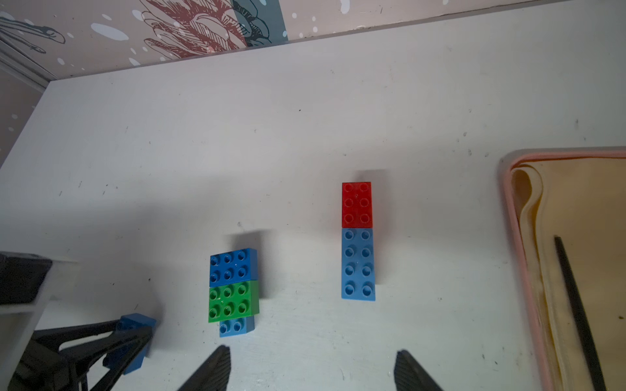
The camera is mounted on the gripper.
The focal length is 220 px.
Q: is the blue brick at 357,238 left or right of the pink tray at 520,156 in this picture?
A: left
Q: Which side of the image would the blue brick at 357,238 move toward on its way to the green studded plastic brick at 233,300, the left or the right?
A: left
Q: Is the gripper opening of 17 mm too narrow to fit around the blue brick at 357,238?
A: yep
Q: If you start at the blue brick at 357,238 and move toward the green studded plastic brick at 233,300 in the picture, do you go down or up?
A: down
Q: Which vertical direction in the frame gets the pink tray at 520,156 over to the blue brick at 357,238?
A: down
